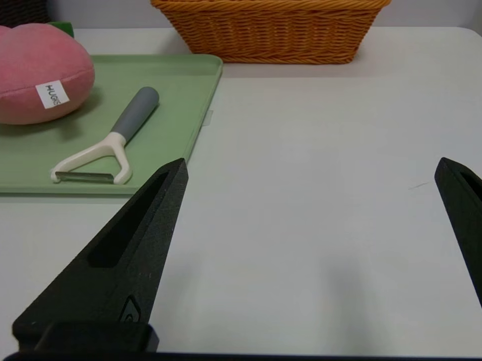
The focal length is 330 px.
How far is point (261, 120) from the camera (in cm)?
34.6
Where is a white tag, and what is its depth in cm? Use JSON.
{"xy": [52, 96], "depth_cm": 29.2}
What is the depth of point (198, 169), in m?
0.288
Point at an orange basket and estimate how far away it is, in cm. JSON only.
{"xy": [280, 31], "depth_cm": 40.8}
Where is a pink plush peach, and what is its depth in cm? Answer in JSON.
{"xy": [15, 59], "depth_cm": 28.6}
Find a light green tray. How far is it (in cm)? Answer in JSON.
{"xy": [10, 154], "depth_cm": 30.3}
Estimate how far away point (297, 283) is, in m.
0.205
